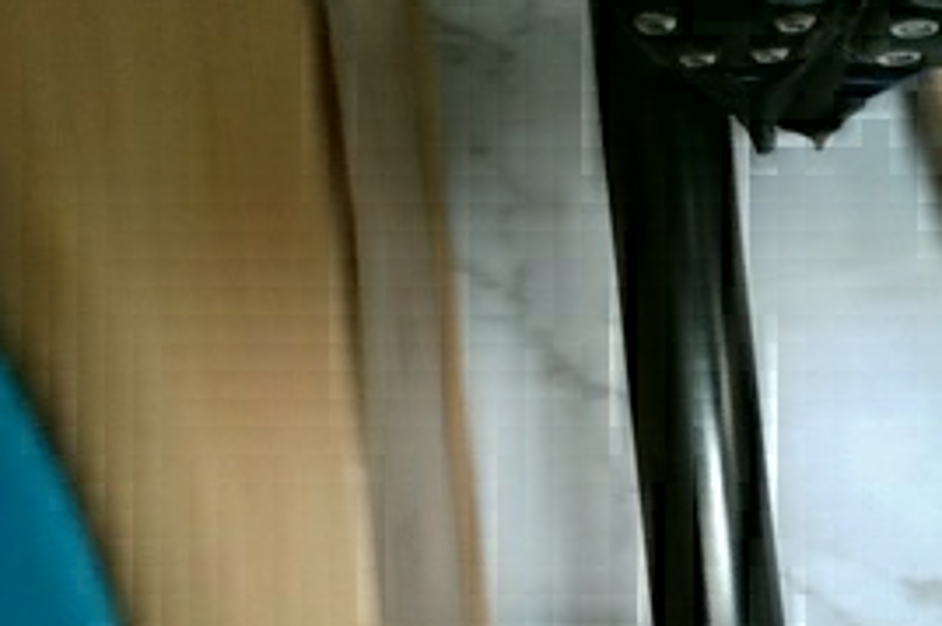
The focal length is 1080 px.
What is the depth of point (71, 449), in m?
0.13
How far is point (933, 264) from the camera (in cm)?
25.9
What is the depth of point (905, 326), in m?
0.26
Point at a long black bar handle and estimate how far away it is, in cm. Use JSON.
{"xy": [667, 131], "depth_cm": 15.2}
